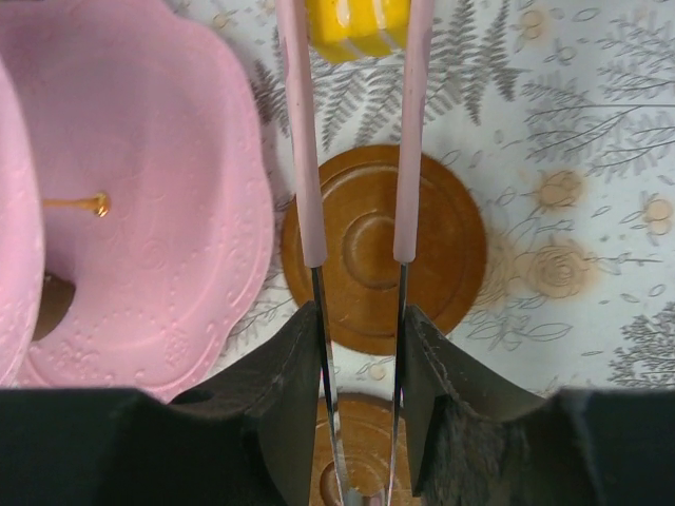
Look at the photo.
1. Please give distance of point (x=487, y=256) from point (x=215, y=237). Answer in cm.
15.5 centimetres.
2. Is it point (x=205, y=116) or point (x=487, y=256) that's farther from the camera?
Point (x=205, y=116).
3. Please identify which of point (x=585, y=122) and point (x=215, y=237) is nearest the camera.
Point (x=585, y=122).
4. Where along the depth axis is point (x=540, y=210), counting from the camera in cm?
21.9 centimetres.
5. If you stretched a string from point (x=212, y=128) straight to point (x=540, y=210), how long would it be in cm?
18.5 centimetres.
